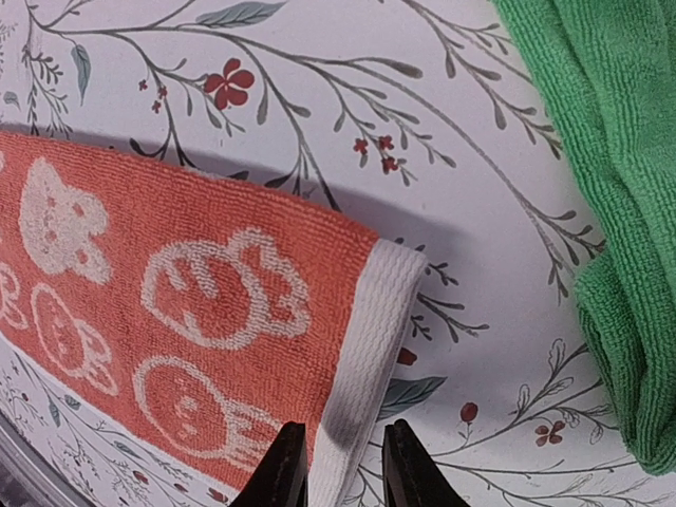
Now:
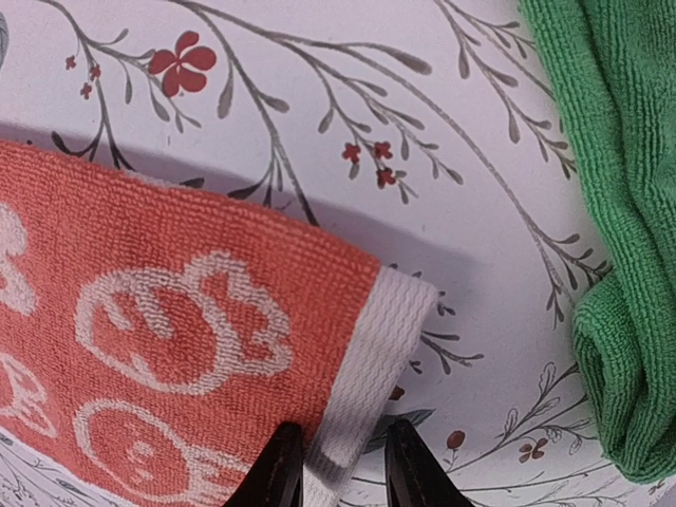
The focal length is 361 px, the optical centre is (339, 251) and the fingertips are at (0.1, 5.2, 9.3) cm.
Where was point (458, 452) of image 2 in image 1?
[472, 426]
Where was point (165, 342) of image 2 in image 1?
[211, 301]
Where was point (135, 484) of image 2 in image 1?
[181, 439]
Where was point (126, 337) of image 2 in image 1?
[181, 296]
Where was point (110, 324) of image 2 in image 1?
[169, 286]
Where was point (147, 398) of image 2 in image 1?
[194, 354]
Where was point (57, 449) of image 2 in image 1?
[117, 406]
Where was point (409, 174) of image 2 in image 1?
[408, 161]
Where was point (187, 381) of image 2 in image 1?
[225, 336]
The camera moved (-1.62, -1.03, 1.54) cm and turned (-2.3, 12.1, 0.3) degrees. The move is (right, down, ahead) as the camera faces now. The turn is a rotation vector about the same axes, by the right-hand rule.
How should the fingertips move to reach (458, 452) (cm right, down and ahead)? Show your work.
In image 1: (472, 426)
Lens distortion: large, but it mostly cancels out here
Without the rotation = (472, 426) rotated by (2.3, -12.1, -0.3) degrees = (390, 399)
Parallax in x = 390 - 458 = -68 px
Pixels from centre = 390 - 339 = 51 px
Depth = (focal length * move right - pixels from centre * move ahead) / parallax = (361 * (-1.62) - 51 * 1.54) / (-68) = (-584.82 - 78.54) / (-68) = -663.36 / (-68) = 9.8 cm
Right of the camera ~ 3.8 cm
Down from the camera ~ 6.4 cm
From the fingertips = (right, down, depth) - fingertips = (3.8, 6.4, 9.8) - (0.1, 5.2, 9.3) = (3.7, 1.2, 0.5) cm
If I closed now, would that point be between the fingertips? maybe
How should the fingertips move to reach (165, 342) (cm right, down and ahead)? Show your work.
In image 1: (211, 301)
Lens distortion: too large to triangulate
Estimated depth ~ 7.9 cm
Right of the camera ~ -4.2 cm
Down from the camera ~ 2.2 cm
From the fingertips = (right, down, depth) - fingertips = (-4.2, 2.2, 7.9) - (0.1, 5.2, 9.3) = (-4.3, -3.0, -1.4) cm
If I closed now, would that point be between the fingertips? no
